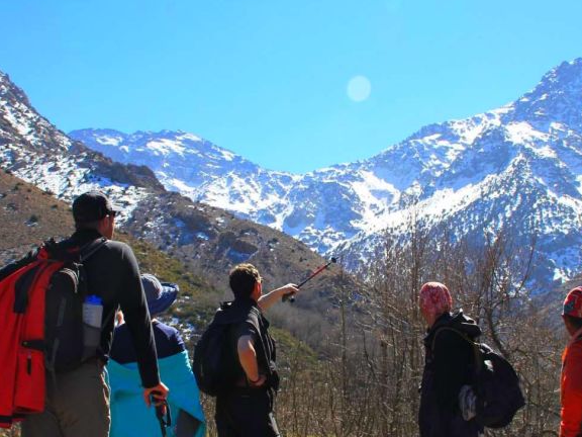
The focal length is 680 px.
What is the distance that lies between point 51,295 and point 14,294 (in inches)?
7.5

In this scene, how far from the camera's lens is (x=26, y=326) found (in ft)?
10.6

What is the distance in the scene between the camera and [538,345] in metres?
16.4

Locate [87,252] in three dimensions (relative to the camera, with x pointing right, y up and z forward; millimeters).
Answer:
(-1045, -177, 3516)

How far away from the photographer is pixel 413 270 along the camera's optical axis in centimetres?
1343

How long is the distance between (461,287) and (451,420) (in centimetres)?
1005

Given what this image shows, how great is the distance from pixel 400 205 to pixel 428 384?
1078cm

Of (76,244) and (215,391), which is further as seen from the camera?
(215,391)

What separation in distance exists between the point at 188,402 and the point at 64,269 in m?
1.61

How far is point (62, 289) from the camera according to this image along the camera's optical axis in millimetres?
3312

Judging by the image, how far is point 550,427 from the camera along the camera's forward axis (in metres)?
15.3

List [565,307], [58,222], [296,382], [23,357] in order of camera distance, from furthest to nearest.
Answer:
1. [58,222]
2. [296,382]
3. [565,307]
4. [23,357]

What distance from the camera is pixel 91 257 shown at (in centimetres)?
350

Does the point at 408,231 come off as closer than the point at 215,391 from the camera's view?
No

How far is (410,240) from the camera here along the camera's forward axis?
14.8 metres

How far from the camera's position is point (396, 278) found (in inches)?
565

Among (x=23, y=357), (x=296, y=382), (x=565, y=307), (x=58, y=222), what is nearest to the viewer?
(x=23, y=357)

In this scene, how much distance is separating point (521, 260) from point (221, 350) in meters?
12.5

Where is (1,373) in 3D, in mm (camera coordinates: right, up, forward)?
(-1358, -730, 3187)

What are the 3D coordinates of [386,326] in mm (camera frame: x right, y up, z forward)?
(1944, -2194, 13705)

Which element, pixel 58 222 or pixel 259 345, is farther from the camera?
pixel 58 222

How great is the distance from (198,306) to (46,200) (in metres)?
26.4

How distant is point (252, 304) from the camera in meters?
4.71
